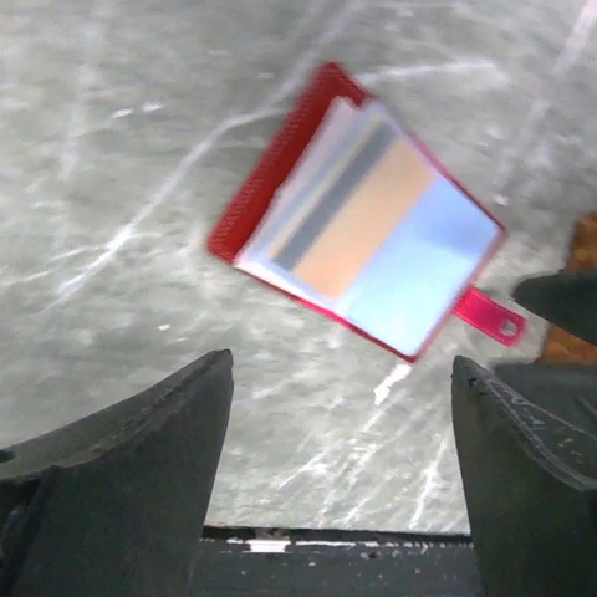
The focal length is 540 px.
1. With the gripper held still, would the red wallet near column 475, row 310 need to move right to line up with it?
no
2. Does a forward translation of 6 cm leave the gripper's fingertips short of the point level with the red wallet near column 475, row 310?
yes
